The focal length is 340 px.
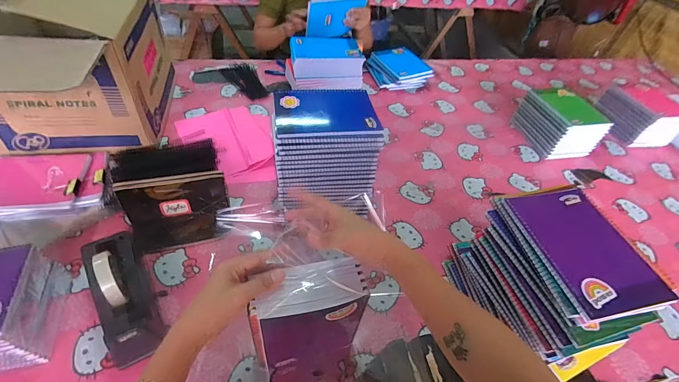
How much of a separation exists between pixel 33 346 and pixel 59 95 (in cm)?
52.7

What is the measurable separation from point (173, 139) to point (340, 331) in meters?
0.70

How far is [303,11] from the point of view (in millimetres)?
1122

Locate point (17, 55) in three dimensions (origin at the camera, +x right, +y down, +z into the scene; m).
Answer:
(-0.651, -0.274, 0.677)

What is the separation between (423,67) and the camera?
127.6cm

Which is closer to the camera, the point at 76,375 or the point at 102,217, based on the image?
the point at 76,375

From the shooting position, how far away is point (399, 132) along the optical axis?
3.484 ft

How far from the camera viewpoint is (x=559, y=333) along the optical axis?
46.0 cm

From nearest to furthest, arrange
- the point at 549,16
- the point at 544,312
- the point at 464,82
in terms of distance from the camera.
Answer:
the point at 544,312 → the point at 464,82 → the point at 549,16

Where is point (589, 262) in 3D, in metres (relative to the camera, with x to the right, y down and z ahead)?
(0.355, 0.101, 0.475)

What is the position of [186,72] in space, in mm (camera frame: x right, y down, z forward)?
(-545, -422, 1190)

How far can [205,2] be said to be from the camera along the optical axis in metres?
1.96

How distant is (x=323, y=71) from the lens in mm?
987

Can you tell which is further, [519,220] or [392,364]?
[392,364]

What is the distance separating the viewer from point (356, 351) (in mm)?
594

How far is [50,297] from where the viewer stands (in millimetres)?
569

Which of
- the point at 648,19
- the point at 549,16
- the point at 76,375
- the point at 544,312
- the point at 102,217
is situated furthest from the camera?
the point at 549,16

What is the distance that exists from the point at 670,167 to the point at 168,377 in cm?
147.6

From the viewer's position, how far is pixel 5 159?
82.0cm

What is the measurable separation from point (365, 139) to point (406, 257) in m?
0.28

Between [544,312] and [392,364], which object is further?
[392,364]

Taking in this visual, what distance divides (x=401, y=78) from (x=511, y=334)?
101.7 cm

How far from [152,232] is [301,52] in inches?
27.44
